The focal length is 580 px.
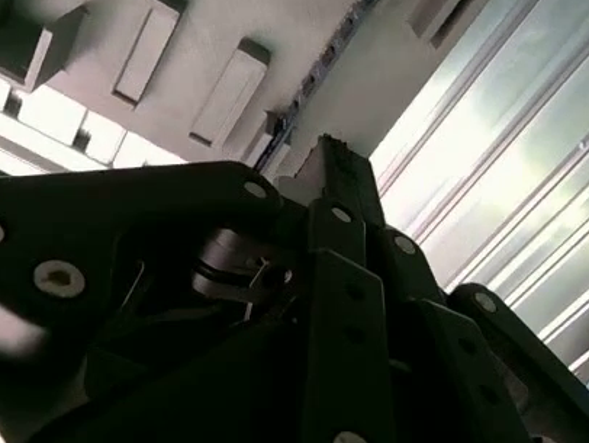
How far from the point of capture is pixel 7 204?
0.084 m

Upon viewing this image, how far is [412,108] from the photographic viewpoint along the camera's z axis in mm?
302

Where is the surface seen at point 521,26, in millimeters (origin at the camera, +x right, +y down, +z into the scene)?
(111, -95, 278)

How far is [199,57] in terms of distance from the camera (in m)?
0.286

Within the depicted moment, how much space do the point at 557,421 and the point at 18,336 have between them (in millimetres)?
92

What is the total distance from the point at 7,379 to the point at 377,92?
0.819ft

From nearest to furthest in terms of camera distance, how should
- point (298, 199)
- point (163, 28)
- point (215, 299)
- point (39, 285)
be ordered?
point (39, 285) → point (215, 299) → point (298, 199) → point (163, 28)

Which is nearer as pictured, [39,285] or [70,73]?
[39,285]

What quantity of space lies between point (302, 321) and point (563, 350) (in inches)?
14.10

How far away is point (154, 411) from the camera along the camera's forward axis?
0.069 m

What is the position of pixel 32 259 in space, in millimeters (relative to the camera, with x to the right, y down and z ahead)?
(-35, 5, 76)

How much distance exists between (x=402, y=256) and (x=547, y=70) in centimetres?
21.0

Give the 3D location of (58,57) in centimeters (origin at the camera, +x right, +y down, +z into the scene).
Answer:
(-11.3, -7.8, 27.3)

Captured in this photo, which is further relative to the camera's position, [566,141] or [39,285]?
[566,141]

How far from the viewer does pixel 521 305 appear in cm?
37.1

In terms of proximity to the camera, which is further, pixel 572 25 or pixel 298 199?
pixel 572 25

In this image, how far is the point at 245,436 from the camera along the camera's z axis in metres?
0.071

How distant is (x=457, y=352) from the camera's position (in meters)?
0.093

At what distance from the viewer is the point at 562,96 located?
0.295 m

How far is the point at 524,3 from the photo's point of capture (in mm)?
272

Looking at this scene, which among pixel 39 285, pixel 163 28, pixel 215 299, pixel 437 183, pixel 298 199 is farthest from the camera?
pixel 437 183

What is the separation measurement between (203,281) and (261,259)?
1.2 centimetres

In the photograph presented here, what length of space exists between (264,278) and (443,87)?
21.3cm
